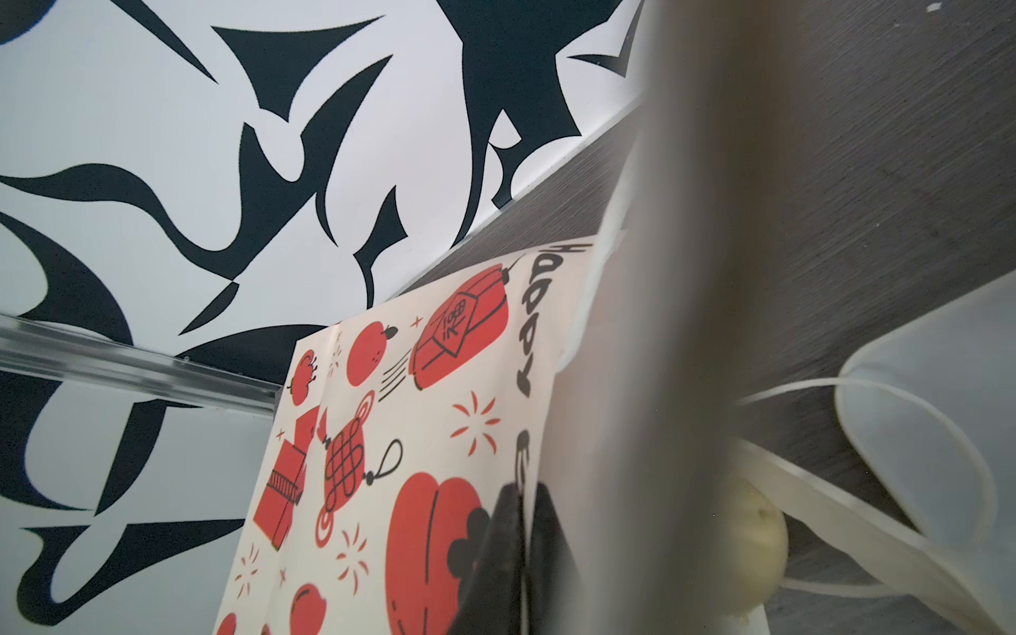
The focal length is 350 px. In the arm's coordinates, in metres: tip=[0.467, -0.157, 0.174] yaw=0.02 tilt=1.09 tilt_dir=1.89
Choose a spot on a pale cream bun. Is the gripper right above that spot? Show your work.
Pale cream bun: at (755, 528)
Going straight down, the gripper lands at: (649, 521)
Gap right in the image ≈ 0.054 m
Gap up in the image ≈ -0.005 m
Image right, in the arm's axes = (cos(yaw), sin(yaw)) = (cos(0.02), sin(0.02)) = (1.000, 0.020)
Image up, in the arm's axes = (-sin(yaw), cos(yaw)) = (-0.020, 1.000)
Move = gap right · image right + gap up · image up = 0.054 · (1.000, 0.020) + (-0.005) · (-0.020, 1.000) = (0.054, -0.004) m
New position = tip + move = (0.467, -0.157) + (0.054, -0.004) = (0.521, -0.161) m
Distance to move = √(0.054² + (-0.004)²) = 0.054 m
Lined up (within 0.02 m)? 0.054 ≥ 0.02, so no
